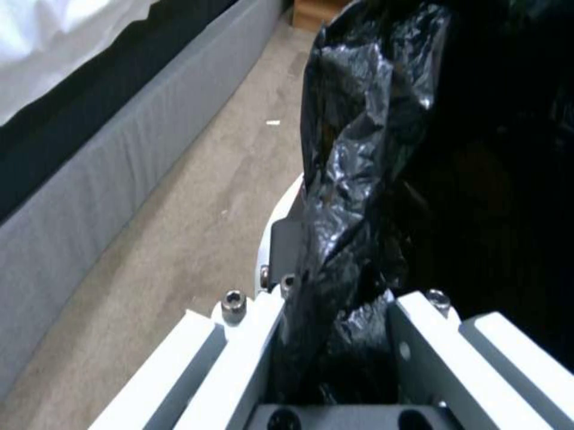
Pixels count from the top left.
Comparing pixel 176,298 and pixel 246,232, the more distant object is pixel 246,232.
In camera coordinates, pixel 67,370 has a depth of 44.5 centimeters.
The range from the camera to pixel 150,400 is 6.4 centimeters.
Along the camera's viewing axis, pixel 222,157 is 78.2 centimeters out.
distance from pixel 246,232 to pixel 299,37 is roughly 90.8 centimeters
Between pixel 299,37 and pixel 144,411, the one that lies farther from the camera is pixel 299,37.
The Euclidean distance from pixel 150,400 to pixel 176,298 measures 51.5 centimeters.
